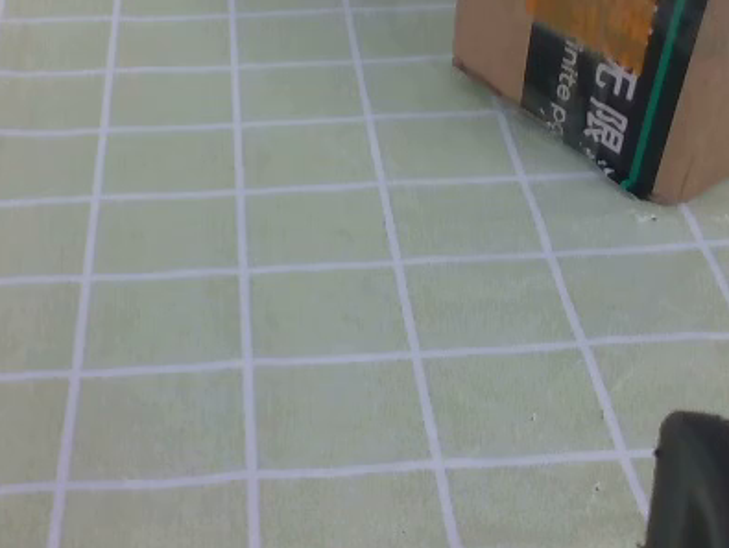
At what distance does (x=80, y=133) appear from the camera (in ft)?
1.344

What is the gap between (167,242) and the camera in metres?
0.364

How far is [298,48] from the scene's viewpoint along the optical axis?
456mm

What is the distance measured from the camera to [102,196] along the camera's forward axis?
0.382 meters

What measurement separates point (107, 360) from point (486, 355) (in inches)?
4.34

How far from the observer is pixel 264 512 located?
11.23 inches

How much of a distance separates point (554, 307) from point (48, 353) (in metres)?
0.152

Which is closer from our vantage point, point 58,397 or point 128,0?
point 58,397

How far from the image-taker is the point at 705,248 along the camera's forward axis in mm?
365

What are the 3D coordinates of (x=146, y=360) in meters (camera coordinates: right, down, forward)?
(-0.063, 0.025, 0.324)

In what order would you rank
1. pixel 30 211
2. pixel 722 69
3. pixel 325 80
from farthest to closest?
1. pixel 325 80
2. pixel 30 211
3. pixel 722 69

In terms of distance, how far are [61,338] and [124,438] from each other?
0.045 m

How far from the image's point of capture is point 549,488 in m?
0.293

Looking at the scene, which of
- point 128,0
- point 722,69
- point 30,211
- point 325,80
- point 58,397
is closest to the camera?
point 58,397

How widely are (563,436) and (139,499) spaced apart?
11.4 cm

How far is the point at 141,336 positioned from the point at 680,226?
0.585ft

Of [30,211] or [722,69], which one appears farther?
[30,211]

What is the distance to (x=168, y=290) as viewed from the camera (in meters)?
0.346

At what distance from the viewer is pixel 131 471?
294 millimetres

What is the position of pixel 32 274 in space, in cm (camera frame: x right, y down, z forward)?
(-10.5, 0.0, 35.1)

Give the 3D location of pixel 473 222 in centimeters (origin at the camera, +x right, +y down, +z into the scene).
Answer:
(3.6, -1.7, 37.4)

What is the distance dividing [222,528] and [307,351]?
0.215 feet

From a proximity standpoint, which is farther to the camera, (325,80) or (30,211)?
(325,80)
